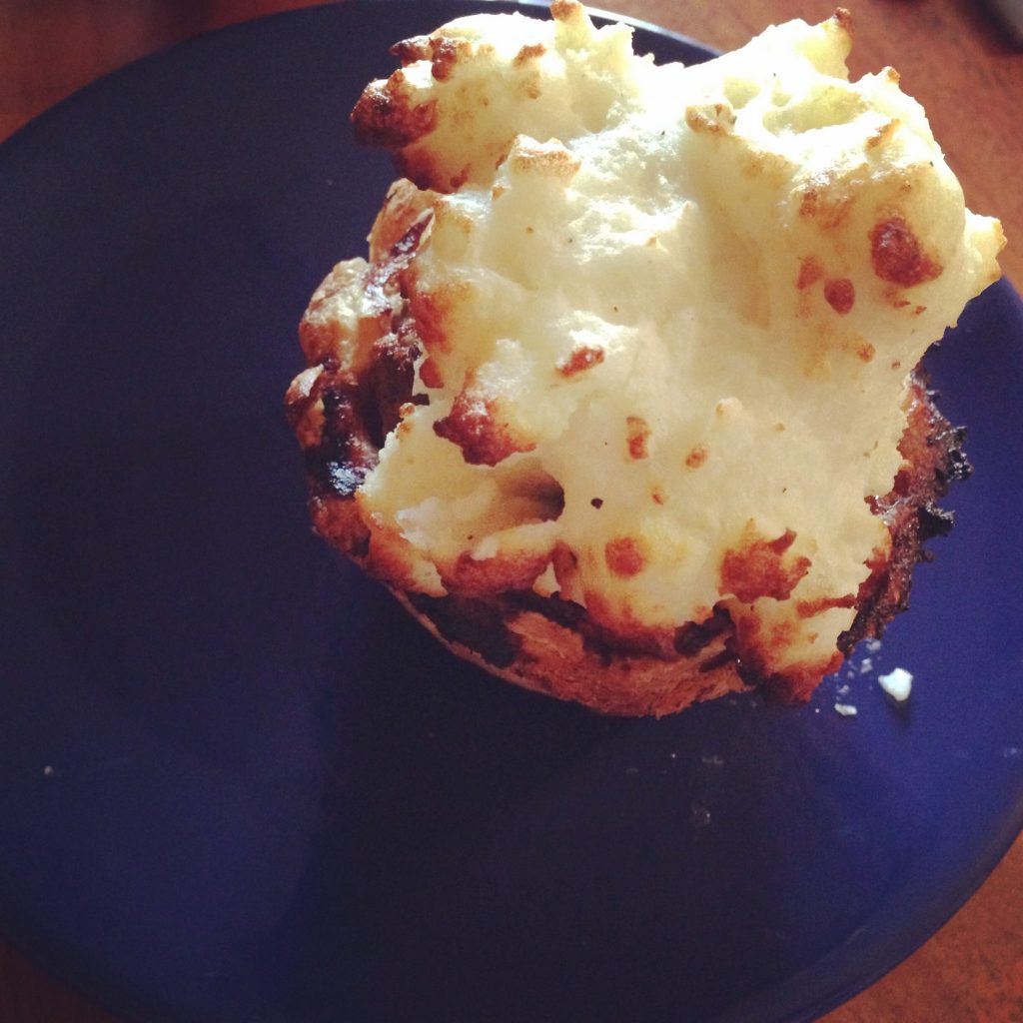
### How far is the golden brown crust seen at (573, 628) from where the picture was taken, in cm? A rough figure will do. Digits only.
24

